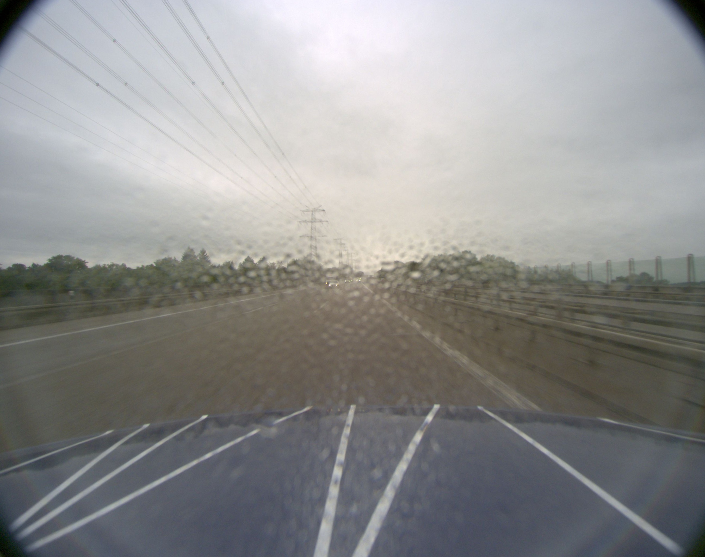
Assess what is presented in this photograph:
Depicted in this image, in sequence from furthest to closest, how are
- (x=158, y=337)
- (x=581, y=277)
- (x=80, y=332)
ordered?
(x=581, y=277)
(x=80, y=332)
(x=158, y=337)

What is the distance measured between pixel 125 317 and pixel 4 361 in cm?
796

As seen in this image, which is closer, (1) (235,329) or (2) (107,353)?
(2) (107,353)

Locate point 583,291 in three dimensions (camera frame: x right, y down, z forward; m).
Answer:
(24.22, 1.04, 26.07)

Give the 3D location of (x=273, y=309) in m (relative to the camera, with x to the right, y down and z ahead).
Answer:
(-4.80, 1.70, 14.75)

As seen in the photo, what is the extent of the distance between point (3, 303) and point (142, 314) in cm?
475

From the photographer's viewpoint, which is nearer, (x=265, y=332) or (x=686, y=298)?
(x=265, y=332)

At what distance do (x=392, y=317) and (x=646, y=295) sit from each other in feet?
85.8

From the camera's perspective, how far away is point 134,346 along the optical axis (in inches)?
271

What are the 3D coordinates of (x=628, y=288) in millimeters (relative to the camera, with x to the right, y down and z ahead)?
(25381, 700, 22859)

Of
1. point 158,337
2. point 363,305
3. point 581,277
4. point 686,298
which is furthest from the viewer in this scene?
point 581,277

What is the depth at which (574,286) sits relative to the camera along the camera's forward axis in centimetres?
2850

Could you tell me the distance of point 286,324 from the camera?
9.66 metres

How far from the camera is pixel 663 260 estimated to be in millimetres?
20461

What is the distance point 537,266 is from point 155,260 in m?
73.2

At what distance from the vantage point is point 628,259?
22.9m

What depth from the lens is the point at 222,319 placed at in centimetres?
1136

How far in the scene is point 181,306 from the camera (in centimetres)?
1821

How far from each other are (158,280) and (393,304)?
192ft

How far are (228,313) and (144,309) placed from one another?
731 cm

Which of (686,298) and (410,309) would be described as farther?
(686,298)

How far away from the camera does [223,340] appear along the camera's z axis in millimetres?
7276

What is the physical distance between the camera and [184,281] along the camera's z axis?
200 ft
